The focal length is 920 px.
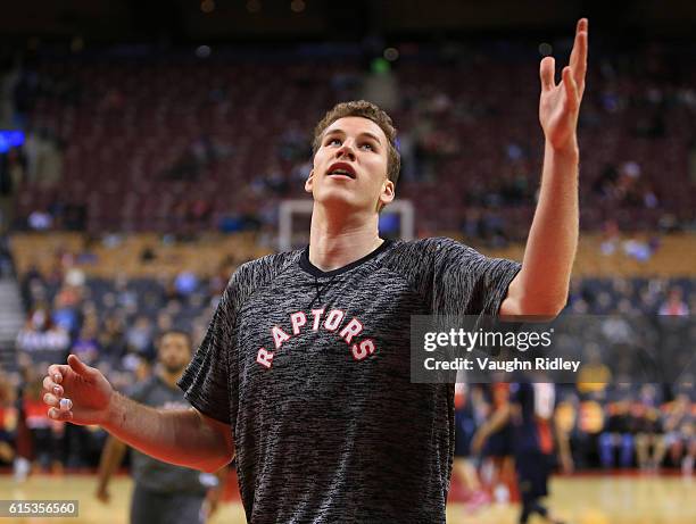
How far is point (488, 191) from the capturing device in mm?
21141

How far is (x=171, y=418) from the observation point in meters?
2.48

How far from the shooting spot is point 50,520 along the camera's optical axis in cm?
903

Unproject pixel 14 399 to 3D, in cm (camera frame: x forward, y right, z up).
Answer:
(1389, -502, -207)

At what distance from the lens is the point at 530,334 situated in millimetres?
2055

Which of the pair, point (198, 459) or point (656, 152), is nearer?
point (198, 459)

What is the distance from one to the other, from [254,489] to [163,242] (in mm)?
18048

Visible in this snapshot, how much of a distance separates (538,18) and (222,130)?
881 cm

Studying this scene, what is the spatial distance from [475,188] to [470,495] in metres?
11.1

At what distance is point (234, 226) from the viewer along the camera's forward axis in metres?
19.9

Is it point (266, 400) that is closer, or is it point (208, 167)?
point (266, 400)

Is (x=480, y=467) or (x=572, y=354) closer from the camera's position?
(x=572, y=354)

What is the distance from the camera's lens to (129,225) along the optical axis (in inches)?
808

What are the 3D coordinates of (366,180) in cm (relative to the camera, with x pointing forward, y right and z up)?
(237, 5, 21)

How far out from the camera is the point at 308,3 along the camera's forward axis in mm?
23906

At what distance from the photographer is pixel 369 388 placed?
212 centimetres

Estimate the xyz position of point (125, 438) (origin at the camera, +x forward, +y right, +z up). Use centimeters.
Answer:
(242, -58, -46)

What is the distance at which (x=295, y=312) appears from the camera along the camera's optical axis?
7.45ft

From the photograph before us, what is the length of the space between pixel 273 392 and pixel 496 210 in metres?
18.3

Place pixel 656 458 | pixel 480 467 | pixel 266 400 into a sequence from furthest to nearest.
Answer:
pixel 656 458 > pixel 480 467 > pixel 266 400

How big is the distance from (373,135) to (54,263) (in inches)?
700

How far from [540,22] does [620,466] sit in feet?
45.7

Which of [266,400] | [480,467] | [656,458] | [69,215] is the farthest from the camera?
[69,215]
